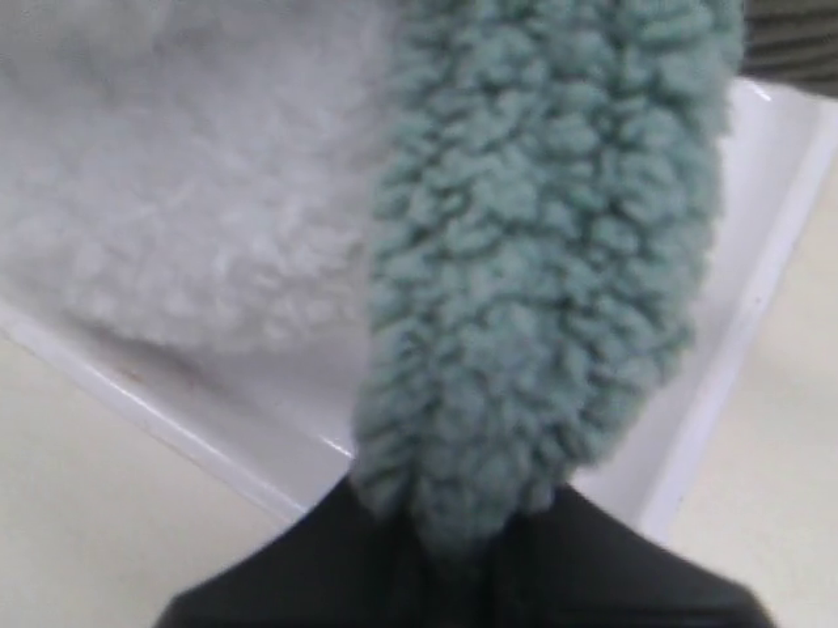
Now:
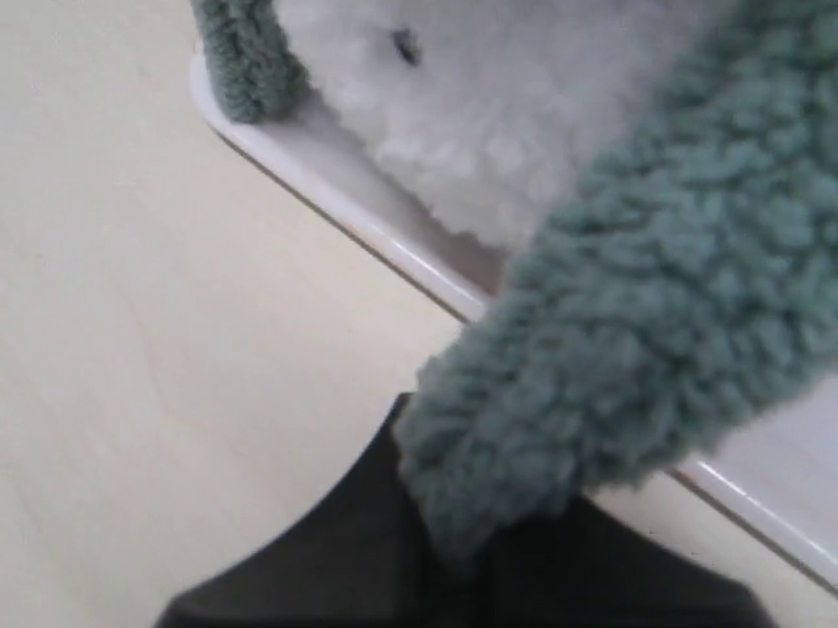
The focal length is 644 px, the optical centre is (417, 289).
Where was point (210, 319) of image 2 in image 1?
out of view
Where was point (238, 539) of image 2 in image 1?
out of view
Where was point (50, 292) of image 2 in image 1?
out of view
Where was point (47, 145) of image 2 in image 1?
out of view
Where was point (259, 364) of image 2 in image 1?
out of view
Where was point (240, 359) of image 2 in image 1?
out of view
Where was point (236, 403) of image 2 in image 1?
out of view
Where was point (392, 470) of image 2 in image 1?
on the gripper
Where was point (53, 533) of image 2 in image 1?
out of view
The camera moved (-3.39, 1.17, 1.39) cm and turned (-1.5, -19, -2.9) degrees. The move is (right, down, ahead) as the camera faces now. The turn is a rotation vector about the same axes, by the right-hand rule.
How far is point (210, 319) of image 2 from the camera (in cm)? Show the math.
In image 1: out of view, so can't triangulate
Estimated depth ≈ 19.1 cm
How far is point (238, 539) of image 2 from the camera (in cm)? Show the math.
In image 1: out of view, so can't triangulate
Estimated depth ≈ 16.5 cm
